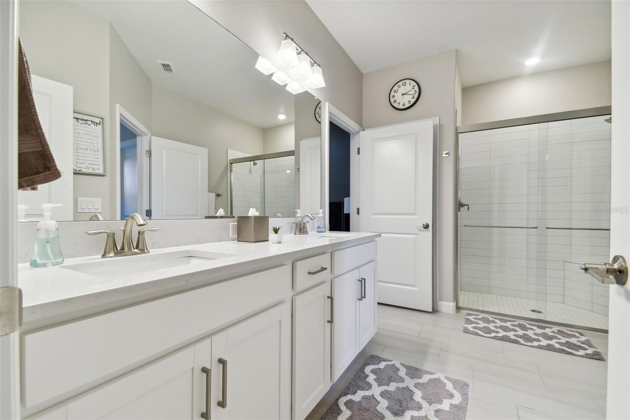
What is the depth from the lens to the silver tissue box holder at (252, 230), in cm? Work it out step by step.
Edge pixels: (236, 229), (269, 229)
True size across the view ≈ 17.6 cm
Apparent size = 269 - 236 = 33 px
Focal length ≈ 280 px
Depth = focal length · true size / apparent size = 280 · 17.6 / 33 = 149.3 cm
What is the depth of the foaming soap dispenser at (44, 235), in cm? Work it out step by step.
Edge pixels: (47, 203), (46, 267)
True size across the view ≈ 18.2 cm
Apparent size = √((47 - 46)² + (267 - 203)²) = 64 px
Depth = focal length · true size / apparent size = 280 · 18.2 / 64 = 79.6 cm
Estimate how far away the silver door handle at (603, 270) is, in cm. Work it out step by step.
Edge pixels: (580, 268), (627, 268)
True size across the view ≈ 9.4 cm
Apparent size = 627 - 580 = 47 px
Depth = focal length · true size / apparent size = 280 · 9.4 / 47 = 56.0 cm
